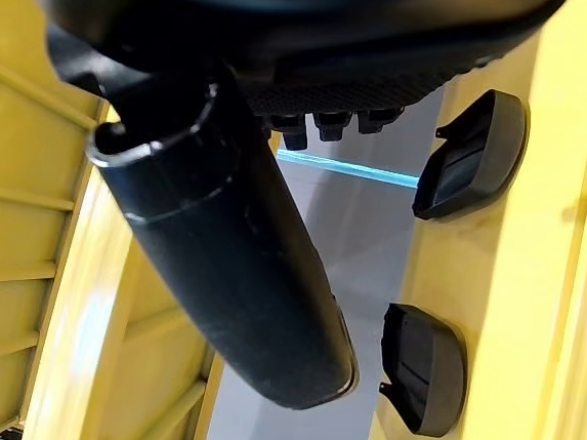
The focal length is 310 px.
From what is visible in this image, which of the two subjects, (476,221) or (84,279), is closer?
(84,279)

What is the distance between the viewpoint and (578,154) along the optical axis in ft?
0.858

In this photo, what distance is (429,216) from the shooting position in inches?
20.51

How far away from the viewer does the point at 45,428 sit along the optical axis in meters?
0.254

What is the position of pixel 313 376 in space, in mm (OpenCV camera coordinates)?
(5, 40, 77)

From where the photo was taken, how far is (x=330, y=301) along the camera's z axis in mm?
74

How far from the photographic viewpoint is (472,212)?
0.429 meters

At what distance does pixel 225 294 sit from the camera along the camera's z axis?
0.061 meters

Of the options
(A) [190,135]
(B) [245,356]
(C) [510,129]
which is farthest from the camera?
(C) [510,129]

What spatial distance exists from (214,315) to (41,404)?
304 mm

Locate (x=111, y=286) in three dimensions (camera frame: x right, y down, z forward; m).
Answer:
(-0.155, 0.057, 0.266)

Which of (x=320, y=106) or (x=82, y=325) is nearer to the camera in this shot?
(x=320, y=106)

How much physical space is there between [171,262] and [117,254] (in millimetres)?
249

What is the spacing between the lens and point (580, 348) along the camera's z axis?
0.218 meters

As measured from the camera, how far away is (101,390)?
0.264 m

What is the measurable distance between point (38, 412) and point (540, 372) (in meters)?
0.413

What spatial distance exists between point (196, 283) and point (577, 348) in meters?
0.289

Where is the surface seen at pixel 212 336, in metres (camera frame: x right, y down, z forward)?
(-0.018, 0.026, 0.068)

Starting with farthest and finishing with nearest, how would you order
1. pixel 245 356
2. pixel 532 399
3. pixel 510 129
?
pixel 510 129 > pixel 532 399 > pixel 245 356

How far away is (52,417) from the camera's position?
0.835ft

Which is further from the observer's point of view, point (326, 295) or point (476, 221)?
point (476, 221)

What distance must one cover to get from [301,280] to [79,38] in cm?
5.5

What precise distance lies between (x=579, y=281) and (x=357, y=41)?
0.935 feet
